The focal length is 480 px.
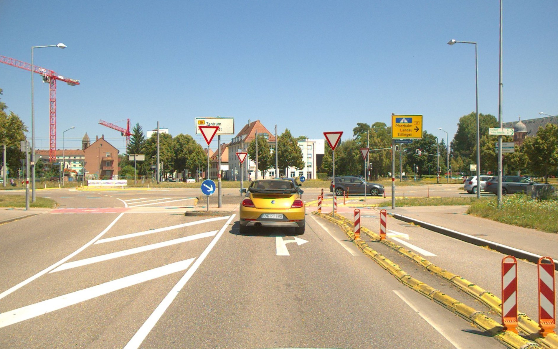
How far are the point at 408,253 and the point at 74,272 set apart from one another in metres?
6.27

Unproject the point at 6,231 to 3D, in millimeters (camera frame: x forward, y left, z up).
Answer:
(15457, 8806, -1741)

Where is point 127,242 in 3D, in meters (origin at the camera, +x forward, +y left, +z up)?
(11.46, 3.63, -1.56)

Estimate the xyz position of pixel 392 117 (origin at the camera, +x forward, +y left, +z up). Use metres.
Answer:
(23.15, -5.52, 2.65)

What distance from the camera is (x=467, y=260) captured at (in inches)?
356

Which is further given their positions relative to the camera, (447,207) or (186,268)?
(447,207)

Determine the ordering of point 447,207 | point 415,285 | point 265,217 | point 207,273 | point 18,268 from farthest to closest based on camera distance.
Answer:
point 447,207, point 265,217, point 18,268, point 207,273, point 415,285

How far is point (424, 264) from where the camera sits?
8.52 meters

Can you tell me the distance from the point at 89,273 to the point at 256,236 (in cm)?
528

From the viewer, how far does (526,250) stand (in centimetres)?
962

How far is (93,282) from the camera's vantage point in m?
7.03

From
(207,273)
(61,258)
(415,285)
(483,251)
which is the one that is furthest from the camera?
(483,251)

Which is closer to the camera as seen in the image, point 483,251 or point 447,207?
point 483,251

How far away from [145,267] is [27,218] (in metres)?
14.4

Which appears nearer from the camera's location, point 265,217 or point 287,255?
point 287,255

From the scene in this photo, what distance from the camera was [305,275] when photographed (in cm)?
755

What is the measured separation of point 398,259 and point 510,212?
315 inches

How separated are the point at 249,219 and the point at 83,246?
3.98 m

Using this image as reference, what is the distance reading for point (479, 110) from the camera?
1194 inches

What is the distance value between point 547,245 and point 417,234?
376cm

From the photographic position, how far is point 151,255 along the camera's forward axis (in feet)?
30.6

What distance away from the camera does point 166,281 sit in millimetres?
6845

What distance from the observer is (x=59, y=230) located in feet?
48.8
